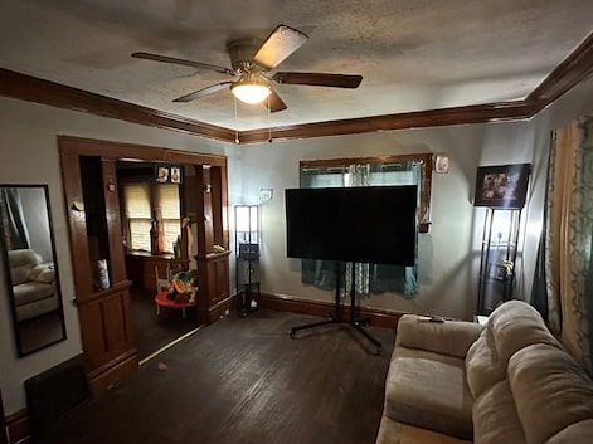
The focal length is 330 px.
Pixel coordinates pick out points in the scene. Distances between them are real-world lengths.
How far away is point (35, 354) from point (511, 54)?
3752 millimetres

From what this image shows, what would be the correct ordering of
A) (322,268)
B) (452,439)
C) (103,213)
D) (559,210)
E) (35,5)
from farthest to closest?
1. (322,268)
2. (103,213)
3. (559,210)
4. (452,439)
5. (35,5)

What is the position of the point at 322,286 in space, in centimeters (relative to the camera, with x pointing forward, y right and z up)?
(430, 33, -86)

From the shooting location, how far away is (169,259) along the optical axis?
523 centimetres

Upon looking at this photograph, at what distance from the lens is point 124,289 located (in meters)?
2.95

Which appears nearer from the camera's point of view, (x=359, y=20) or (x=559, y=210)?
(x=359, y=20)

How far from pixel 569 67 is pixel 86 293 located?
149 inches

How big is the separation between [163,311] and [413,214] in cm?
354

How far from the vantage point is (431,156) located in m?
3.66

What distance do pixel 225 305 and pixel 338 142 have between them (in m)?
2.57

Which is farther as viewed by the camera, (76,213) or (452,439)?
(76,213)

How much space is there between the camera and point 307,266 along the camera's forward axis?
170 inches

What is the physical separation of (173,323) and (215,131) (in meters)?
2.50

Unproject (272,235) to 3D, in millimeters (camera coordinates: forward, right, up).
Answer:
(4503, -347, -210)

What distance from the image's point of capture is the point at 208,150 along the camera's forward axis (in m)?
4.02

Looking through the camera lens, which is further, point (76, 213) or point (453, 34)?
point (76, 213)

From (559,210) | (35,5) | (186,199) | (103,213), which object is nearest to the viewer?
(35,5)

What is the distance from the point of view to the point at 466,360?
2.18 m

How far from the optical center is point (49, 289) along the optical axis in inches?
92.2

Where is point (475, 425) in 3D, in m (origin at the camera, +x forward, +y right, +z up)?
(1.61, 0.87, -1.01)

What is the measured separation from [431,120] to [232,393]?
3.31m

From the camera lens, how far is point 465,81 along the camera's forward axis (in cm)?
259

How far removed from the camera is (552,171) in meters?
2.38
